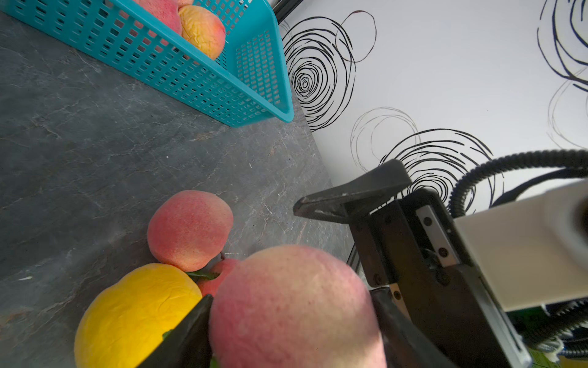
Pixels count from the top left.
The surface at 392,40: less than 300 mm from camera? Write 1 for yes and 0 for no.
0

In three-dimensional space, how far apart are the surface at 99,160 and the surface at 485,96? Use mm.
750 mm

how far away is the surface at 176,266 from the camera in this shot
Use mm.
188 mm

Between the surface at 99,160 and the surface at 363,133, which is nearer the lens?
The surface at 99,160

Next: depth of the surface at 210,266 minus depth of the surface at 125,331. Use mm.
125 mm

